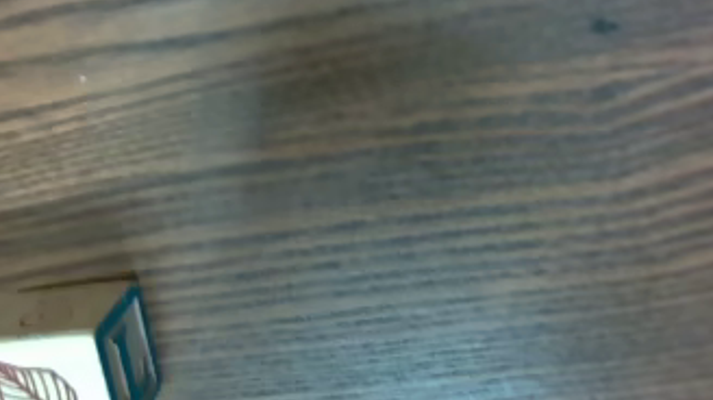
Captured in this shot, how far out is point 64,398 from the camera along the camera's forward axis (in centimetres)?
13.6

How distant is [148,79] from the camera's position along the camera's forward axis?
150 mm

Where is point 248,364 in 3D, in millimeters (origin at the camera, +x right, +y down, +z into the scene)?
(-26, 40, 167)

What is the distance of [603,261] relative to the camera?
0.16 metres

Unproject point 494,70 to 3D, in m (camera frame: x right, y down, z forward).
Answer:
(0.027, -0.026, 0.150)

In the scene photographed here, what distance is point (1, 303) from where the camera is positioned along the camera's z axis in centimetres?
15.6

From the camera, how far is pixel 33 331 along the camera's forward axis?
135mm

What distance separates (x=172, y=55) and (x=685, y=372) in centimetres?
13.3

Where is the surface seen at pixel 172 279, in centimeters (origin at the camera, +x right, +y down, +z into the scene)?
(-4.4, 1.9, 16.2)

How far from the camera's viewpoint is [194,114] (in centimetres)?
15.2

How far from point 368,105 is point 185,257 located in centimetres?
5.4

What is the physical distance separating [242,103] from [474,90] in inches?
1.91

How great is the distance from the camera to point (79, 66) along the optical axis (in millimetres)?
150

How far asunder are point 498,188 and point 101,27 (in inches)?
3.62

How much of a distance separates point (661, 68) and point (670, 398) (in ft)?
0.24

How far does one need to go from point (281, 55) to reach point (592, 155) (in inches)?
2.65

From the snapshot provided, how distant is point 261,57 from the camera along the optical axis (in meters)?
0.15

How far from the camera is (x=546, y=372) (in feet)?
0.55
